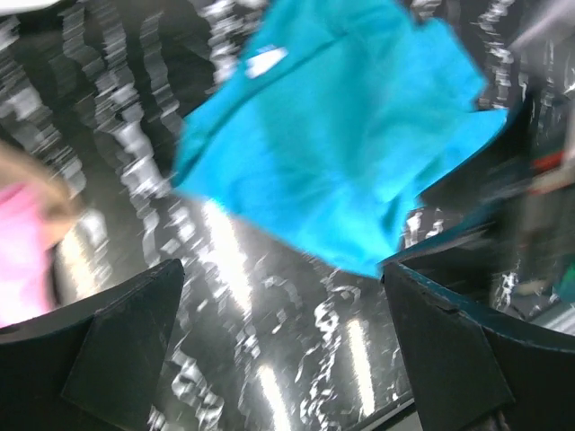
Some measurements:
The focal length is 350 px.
[request] find the forward offset of the teal cloth located at (320, 148) from the fingertips along the approach axis
Options: 35.9 centimetres | 70.8 centimetres | 18.2 centimetres
[reply] 18.2 centimetres
[request] How far do I shift left or right to line up with the teal cloth located at (320, 148)?
Options: left by 3.0 centimetres | right by 3.0 centimetres
[reply] right by 3.0 centimetres
